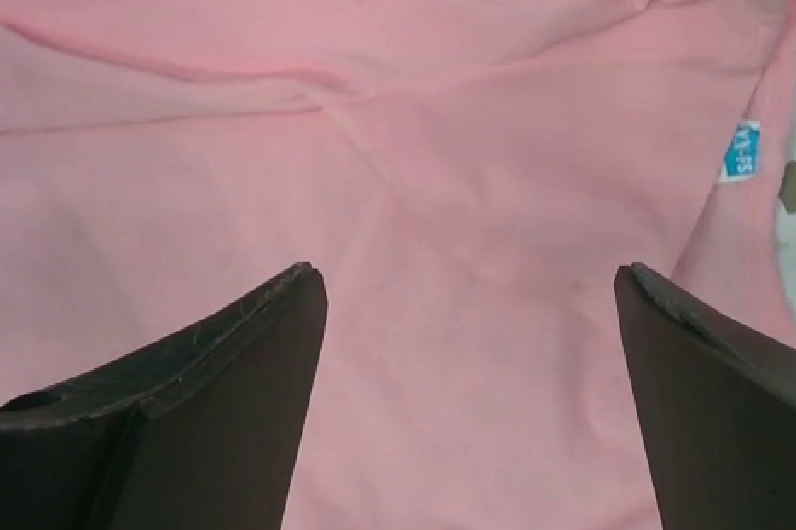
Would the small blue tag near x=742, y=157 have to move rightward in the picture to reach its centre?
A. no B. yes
A. no
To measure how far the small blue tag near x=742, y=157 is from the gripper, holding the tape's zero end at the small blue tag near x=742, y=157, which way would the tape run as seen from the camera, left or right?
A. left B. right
A. left
